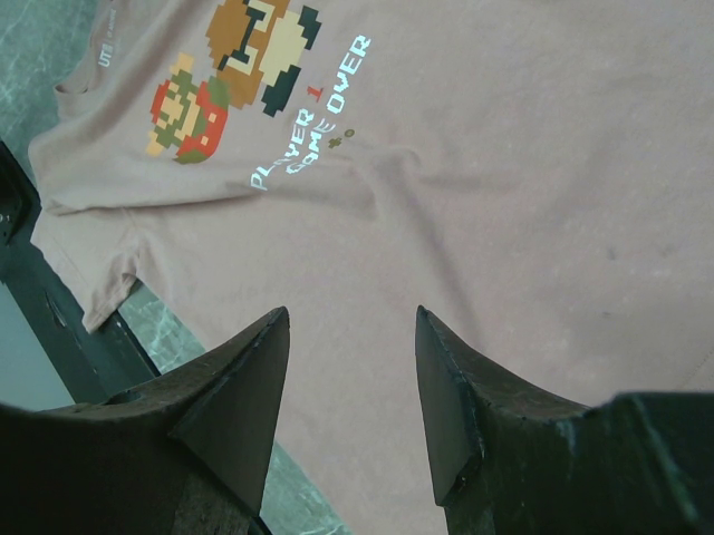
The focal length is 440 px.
- Swiping the sleeve at pixel x=90, y=247 away from the gripper: left or right, from the camera's view?
Options: left | right
- left
- Suppose the picture is rotated 270 degrees counterclockwise. Is the t-shirt at pixel x=492, y=164 then in the bottom or top half?
Options: top | bottom
- bottom
